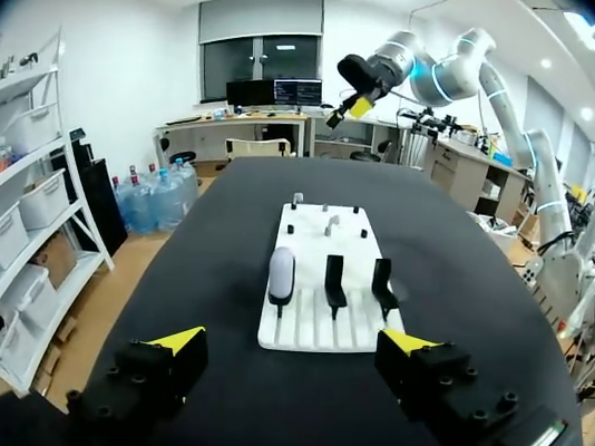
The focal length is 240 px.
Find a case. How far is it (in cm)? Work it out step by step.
Pixel: (280, 275)
Opposite edges: (281, 246), (281, 306)
Size in pixels = 306 - 246 = 60 px
Physical size ≈ 6.1 cm
Distance from the camera = focal length × physical size / size in pixels = 240 × 6.1 / 60 = 24.4 cm
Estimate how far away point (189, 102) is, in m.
2.475
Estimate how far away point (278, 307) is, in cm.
25.1
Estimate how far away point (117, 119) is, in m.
1.470
